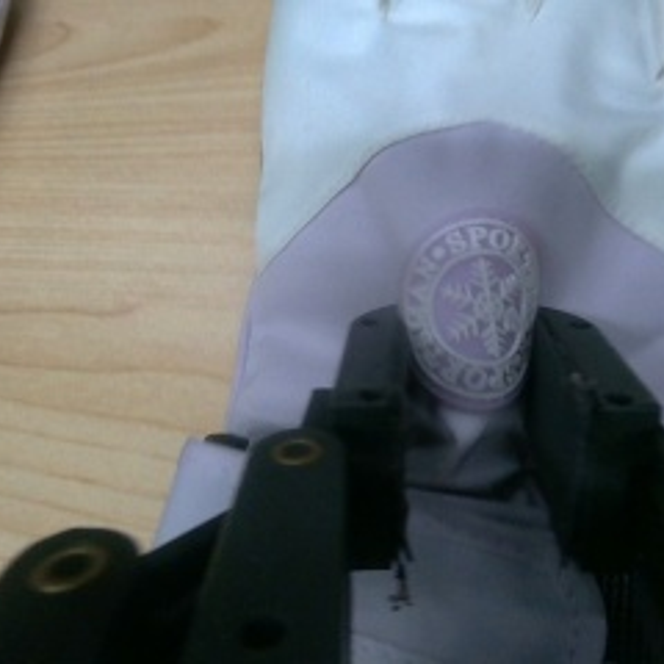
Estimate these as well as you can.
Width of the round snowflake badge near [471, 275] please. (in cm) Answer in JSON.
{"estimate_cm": 2.1}
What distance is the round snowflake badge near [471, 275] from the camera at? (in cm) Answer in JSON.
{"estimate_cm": 9.3}
